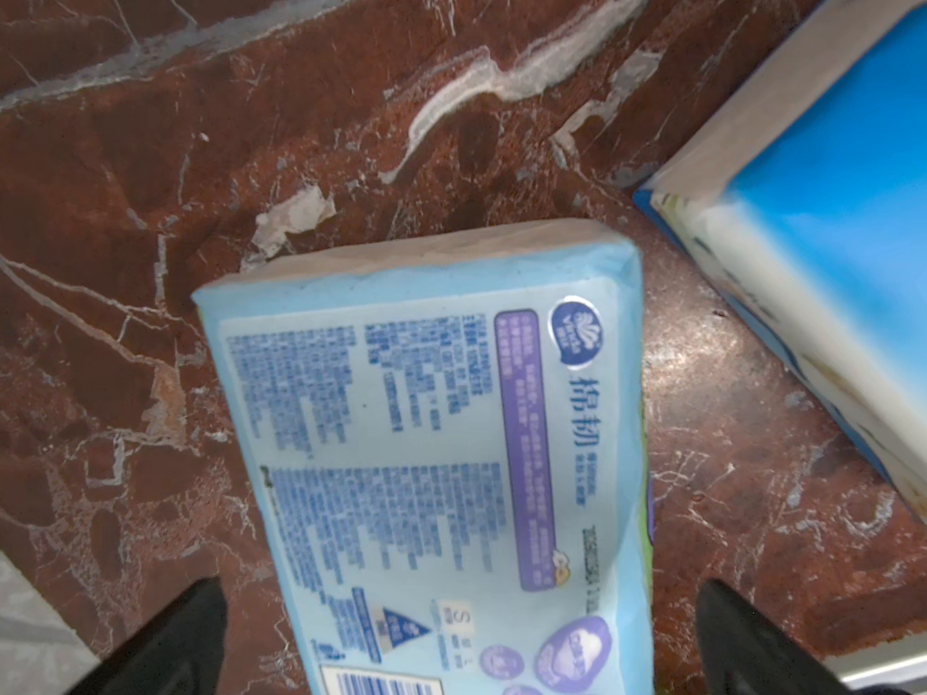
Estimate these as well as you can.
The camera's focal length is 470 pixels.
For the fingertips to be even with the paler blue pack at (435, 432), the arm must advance 2 centimeters.
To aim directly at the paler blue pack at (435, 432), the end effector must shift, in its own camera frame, up.
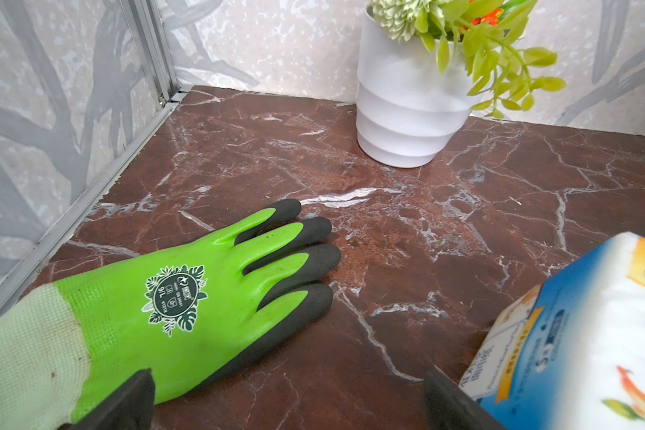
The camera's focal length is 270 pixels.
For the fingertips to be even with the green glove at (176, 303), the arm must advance 7 centimeters.
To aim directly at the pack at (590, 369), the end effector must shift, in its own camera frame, up.
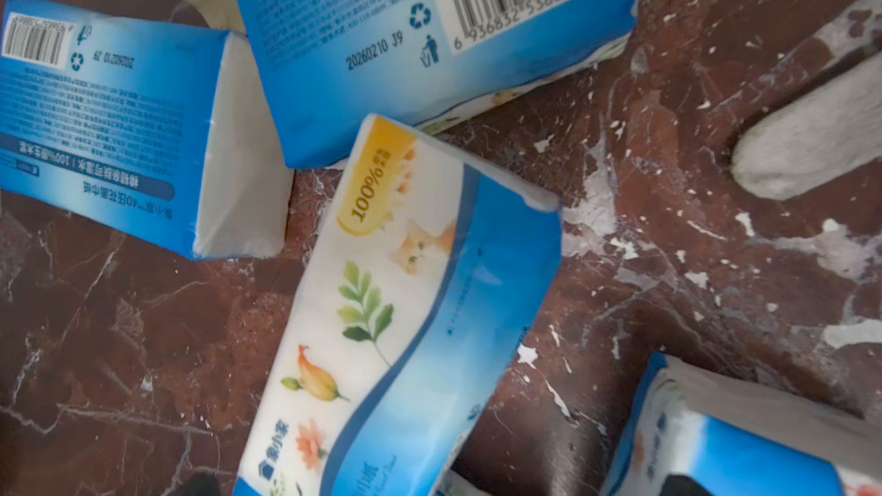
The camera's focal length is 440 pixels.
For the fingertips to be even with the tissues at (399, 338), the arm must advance 5 centimeters.
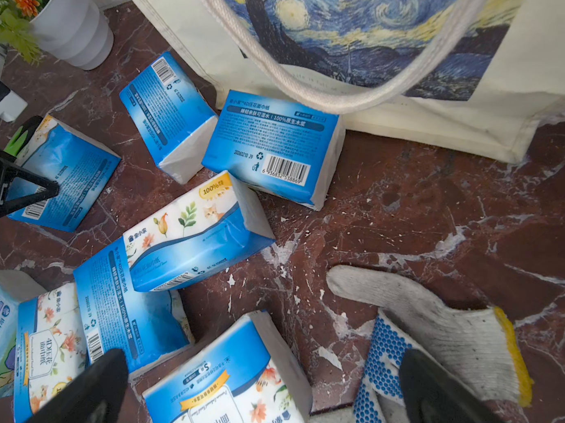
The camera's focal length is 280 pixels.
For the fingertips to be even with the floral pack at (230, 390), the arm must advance 8 centimeters.
